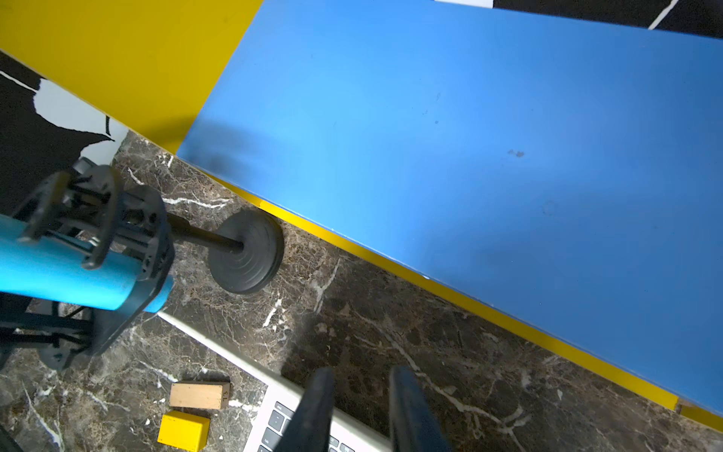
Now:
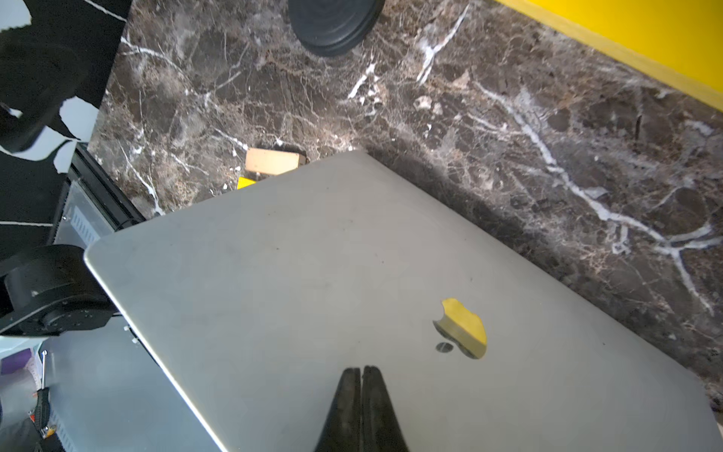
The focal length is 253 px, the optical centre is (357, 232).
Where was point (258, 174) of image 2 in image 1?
[182, 409]
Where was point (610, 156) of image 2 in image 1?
[451, 361]
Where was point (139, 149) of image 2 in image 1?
[48, 390]
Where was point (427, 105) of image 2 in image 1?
[324, 330]
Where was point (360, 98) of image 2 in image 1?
[273, 326]
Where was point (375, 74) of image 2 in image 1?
[282, 306]
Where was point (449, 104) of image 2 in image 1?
[340, 328]
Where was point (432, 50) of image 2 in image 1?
[321, 288]
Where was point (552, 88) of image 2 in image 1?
[403, 314]
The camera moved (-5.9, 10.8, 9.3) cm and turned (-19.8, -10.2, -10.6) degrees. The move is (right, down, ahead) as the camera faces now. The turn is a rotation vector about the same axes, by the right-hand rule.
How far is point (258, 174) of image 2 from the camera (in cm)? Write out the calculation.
Match in image 1: (182, 409)
Lens distortion: small, but non-square pixels can throw off triangulation
Depth by eye: about 31.1 cm
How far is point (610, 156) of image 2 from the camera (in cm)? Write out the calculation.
Match in image 1: (451, 361)
Lens distortion: small, but non-square pixels can throw off triangulation
Depth by eye: about 19.3 cm
